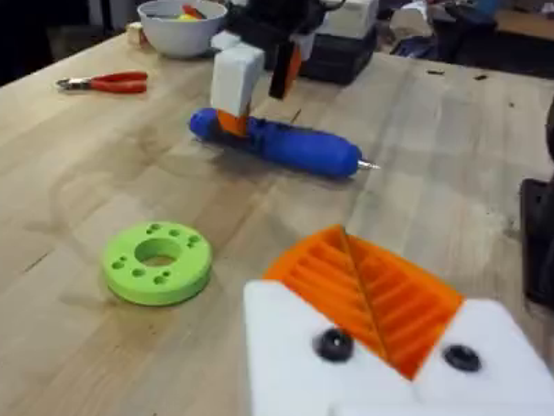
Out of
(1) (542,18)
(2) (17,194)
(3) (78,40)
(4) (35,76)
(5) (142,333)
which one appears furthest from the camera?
(3) (78,40)

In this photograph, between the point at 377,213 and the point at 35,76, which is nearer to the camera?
the point at 377,213

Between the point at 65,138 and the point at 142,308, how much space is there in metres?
0.313

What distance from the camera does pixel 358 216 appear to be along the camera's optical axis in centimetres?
51.1

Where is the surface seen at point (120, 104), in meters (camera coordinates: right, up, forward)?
(-0.218, 0.145, 0.689)

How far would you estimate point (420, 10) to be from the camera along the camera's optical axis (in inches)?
63.79

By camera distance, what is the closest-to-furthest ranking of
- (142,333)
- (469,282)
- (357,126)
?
(142,333) → (469,282) → (357,126)

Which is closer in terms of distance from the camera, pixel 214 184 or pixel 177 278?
pixel 177 278

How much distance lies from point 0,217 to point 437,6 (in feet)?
5.372

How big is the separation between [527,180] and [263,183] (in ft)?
0.955

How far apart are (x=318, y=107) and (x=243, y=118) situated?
9.17 inches

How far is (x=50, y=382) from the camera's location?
316 mm

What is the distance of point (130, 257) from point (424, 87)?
598mm

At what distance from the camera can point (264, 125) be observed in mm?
572

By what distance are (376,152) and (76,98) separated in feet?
1.376

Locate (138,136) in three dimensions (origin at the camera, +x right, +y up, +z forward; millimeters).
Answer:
(-172, 90, 614)

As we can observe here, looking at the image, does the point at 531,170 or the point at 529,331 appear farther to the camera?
the point at 531,170

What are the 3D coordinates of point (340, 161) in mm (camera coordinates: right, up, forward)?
(65, 49, 538)

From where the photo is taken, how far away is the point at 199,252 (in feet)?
1.344

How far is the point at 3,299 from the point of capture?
370 millimetres

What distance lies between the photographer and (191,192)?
1.704ft

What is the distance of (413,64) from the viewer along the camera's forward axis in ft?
3.026

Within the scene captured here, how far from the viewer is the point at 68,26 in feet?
7.642
